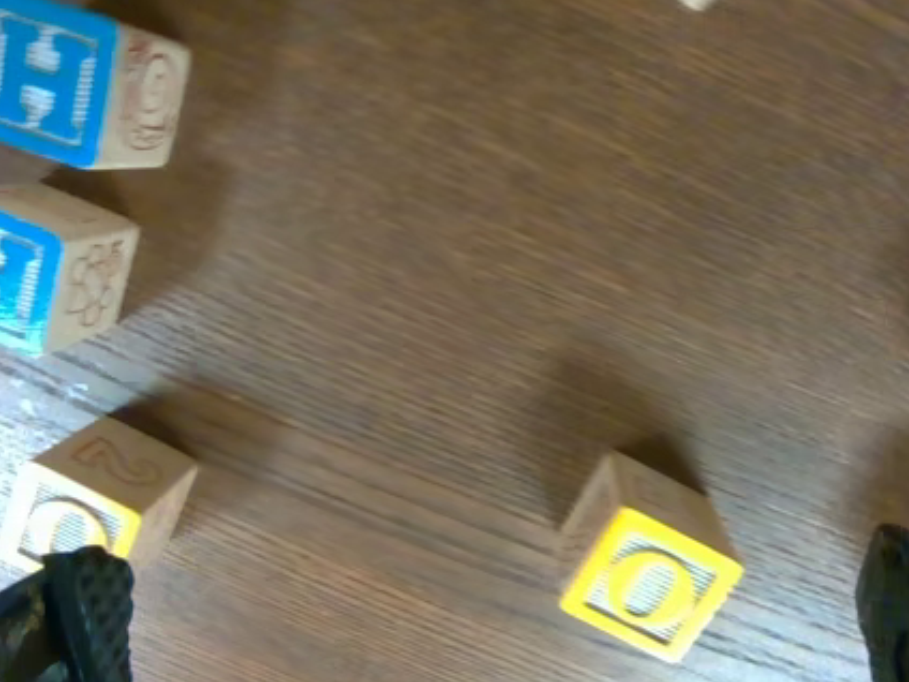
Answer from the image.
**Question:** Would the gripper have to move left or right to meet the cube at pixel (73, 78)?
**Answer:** left

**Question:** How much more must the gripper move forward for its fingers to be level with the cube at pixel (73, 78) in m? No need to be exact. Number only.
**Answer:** 0.08

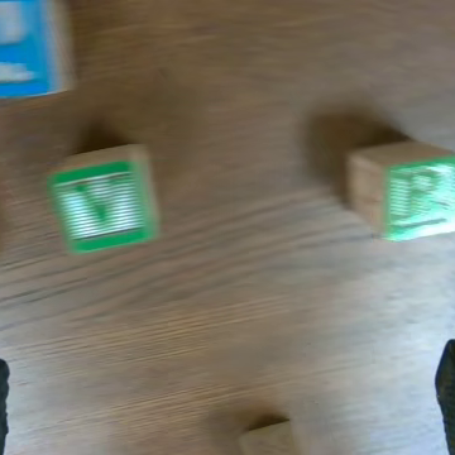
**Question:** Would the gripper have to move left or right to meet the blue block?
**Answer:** left

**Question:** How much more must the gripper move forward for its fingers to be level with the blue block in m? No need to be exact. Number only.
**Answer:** 0.06

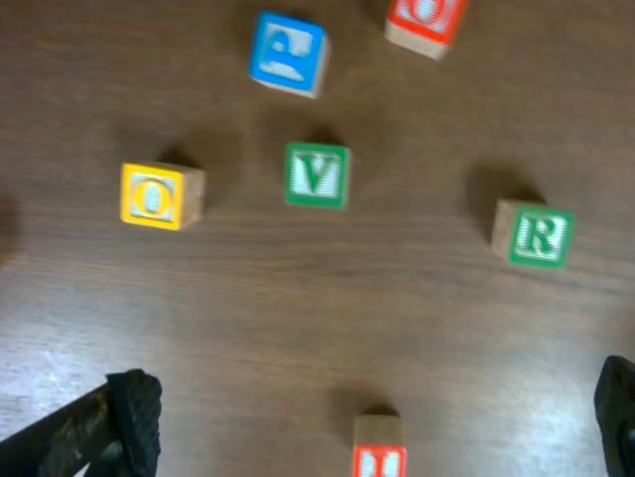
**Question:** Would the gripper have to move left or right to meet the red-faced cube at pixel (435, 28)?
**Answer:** right

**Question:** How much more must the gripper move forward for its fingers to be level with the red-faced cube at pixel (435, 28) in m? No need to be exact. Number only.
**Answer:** 0.15

